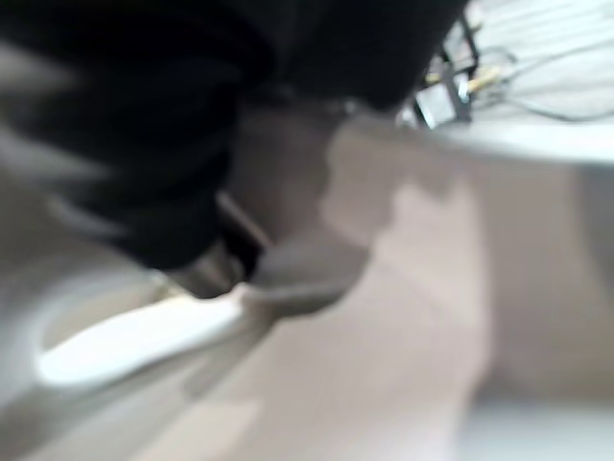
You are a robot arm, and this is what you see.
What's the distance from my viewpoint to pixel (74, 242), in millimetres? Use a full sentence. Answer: Pixel (74, 242) has a depth from the camera of 95 mm.
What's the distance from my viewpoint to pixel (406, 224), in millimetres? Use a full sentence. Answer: Pixel (406, 224) has a depth from the camera of 84 mm.
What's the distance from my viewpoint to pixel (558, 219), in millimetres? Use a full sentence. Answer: Pixel (558, 219) has a depth from the camera of 73 mm.
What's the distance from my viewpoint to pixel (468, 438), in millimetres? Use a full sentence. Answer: Pixel (468, 438) has a depth from the camera of 76 mm.
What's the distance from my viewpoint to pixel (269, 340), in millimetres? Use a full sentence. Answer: Pixel (269, 340) has a depth from the camera of 108 mm.
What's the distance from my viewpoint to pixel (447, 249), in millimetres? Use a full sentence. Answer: Pixel (447, 249) has a depth from the camera of 83 mm.
